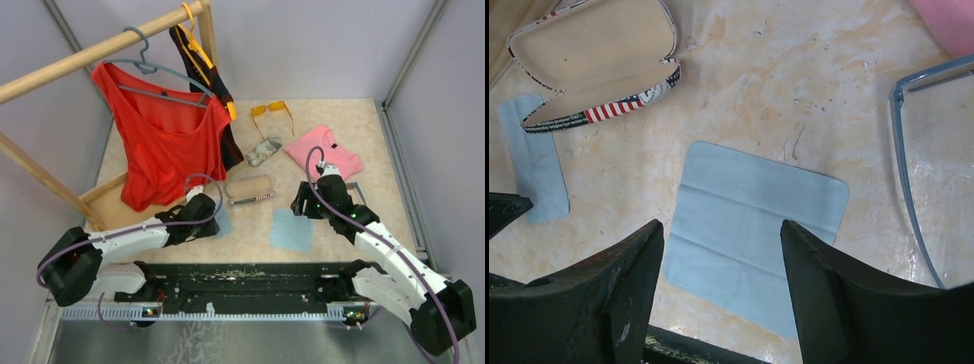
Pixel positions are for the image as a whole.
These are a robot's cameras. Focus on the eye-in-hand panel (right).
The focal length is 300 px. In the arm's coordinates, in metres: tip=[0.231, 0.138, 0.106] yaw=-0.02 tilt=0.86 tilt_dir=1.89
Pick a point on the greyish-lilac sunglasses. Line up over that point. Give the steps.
Greyish-lilac sunglasses: at (910, 152)
Going straight down, the gripper lands at: (769, 201)
Offset right in the image ~ 0.099 m
Offset up in the image ~ 0.039 m
Image right, in the arm's axes = (cos(yaw), sin(yaw)) = (cos(-0.02), sin(-0.02)) = (1.000, -0.020)
Image up, in the arm's axes = (-sin(yaw), cos(yaw)) = (0.020, 1.000)
Move = offset right * image right + offset up * image up = 0.099 * (1.000, -0.020) + 0.039 * (0.020, 1.000) = (0.100, 0.037) m
Goal = tip + move = (0.231, 0.138) + (0.100, 0.037) = (0.331, 0.175) m
Length of the move = sqrt(0.100**2 + 0.037**2) = 0.107 m
Lined up to begin with (within 0.02 m)? 0.107 >= 0.02, so no
